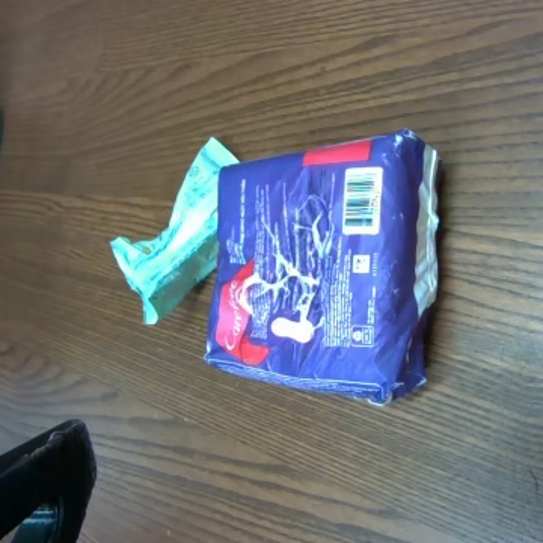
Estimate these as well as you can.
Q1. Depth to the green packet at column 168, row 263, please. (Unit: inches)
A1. Close to 13.4 in.

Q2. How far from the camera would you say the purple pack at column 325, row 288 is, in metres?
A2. 0.243 m.

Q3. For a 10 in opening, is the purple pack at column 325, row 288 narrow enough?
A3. Yes

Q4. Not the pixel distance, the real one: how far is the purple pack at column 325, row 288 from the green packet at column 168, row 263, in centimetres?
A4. approx 14.8 cm

